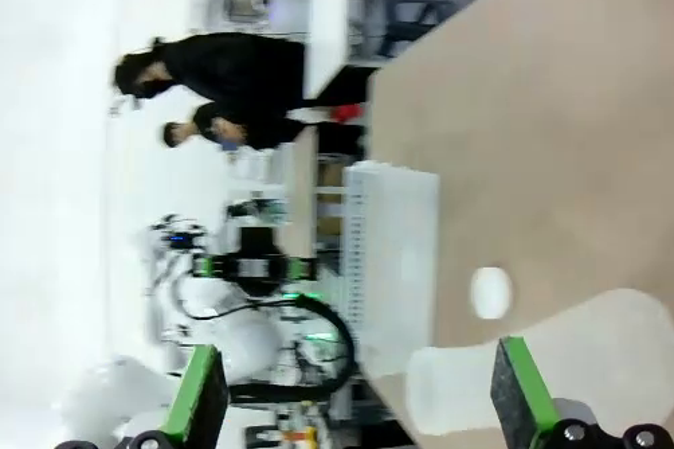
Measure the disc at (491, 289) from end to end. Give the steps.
True size ≈ 5.2 cm
Edge pixels: (491, 268), (491, 319)
Apparent size = 319 - 268 = 51 px
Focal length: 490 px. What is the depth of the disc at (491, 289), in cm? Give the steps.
Distance from the camera = focal length * true size / apparent size = 490 * 5.2 / 51 = 50.0 cm
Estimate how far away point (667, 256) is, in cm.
26.9
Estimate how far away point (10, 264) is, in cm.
403.6
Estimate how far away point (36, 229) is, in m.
4.09
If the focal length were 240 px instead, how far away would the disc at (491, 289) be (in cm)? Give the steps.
Distance from the camera = focal length * true size / apparent size = 240 * 5.2 / 51 = 24.5 cm
